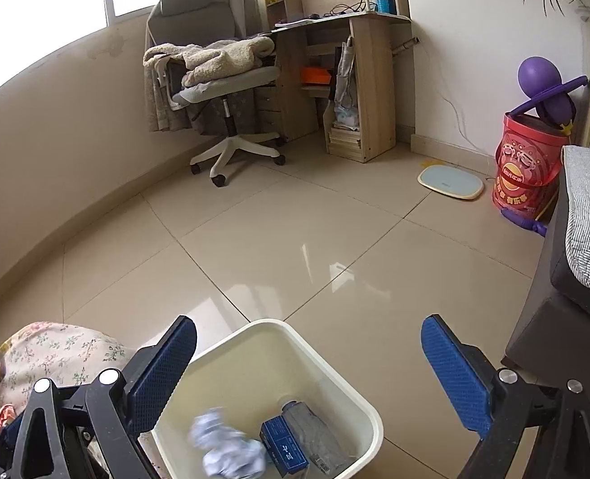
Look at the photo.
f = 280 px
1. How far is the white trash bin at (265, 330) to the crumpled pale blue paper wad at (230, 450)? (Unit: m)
~0.160 meters.
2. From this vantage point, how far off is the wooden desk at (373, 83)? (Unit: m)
~1.072 meters.
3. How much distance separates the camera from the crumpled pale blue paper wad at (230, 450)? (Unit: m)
~0.228 meters.
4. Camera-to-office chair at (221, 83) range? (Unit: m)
~1.004 meters.
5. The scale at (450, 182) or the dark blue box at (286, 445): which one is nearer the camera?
The dark blue box.
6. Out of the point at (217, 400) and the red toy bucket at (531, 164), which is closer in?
The point at (217, 400).
